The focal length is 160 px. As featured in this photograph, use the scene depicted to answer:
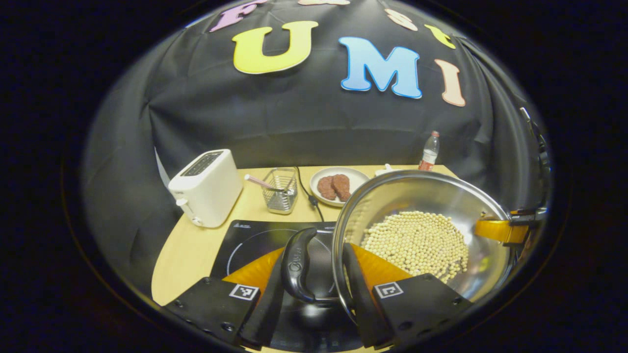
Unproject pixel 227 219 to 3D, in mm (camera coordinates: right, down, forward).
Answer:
(-276, 143, 425)

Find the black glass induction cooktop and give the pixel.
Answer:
[250,240]

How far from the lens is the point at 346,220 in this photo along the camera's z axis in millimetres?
152

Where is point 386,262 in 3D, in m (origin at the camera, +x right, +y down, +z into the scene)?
(0.054, 0.071, 0.094)

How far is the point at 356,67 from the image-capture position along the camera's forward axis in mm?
430

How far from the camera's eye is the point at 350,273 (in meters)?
0.090

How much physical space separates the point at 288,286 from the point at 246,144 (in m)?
0.661

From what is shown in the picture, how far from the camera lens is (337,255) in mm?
116

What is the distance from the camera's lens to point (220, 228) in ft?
1.281

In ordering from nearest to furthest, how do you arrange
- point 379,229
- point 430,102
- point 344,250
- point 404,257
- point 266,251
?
point 344,250 → point 404,257 → point 379,229 → point 266,251 → point 430,102

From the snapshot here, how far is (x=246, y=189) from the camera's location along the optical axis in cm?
56.0

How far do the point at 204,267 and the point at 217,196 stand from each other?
0.766 feet

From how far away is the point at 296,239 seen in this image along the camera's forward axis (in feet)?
0.404

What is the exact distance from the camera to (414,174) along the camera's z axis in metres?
0.205

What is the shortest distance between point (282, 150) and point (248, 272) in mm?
615

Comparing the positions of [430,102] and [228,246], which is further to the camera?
[430,102]

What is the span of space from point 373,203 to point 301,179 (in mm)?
426

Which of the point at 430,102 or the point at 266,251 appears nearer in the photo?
the point at 266,251
